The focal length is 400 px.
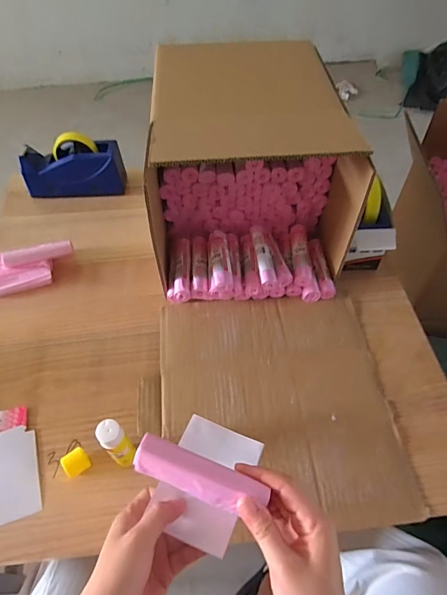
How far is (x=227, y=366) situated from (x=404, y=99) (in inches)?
78.28

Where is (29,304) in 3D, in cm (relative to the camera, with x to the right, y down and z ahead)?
(-34.2, 1.3, 70.6)

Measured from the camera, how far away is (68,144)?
2.686 feet

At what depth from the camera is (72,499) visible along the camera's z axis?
0.524 meters

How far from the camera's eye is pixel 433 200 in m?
0.813

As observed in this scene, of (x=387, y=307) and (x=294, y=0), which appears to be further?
(x=294, y=0)

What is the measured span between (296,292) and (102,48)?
199.6 centimetres

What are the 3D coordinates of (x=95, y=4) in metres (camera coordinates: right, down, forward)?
(-0.636, -1.462, 2.001)

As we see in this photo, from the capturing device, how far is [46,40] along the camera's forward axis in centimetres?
202.9

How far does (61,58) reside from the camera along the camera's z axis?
6.773 feet

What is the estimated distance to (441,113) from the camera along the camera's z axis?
2.787 ft

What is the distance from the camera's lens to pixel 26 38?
2009mm

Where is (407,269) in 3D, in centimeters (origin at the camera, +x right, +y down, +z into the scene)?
(42.1, -6.4, 92.0)

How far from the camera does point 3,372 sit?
0.637 metres

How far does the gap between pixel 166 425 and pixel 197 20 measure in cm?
202.9

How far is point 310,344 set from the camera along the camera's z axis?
0.646 metres

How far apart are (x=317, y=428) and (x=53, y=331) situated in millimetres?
447

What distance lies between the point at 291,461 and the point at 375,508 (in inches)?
4.55

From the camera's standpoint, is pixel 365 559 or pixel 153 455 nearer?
pixel 153 455

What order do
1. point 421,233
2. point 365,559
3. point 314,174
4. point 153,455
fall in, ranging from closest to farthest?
point 153,455, point 365,559, point 314,174, point 421,233

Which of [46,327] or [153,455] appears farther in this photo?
[46,327]

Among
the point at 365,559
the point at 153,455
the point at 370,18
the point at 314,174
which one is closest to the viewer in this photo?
the point at 153,455

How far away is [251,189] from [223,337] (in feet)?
0.823
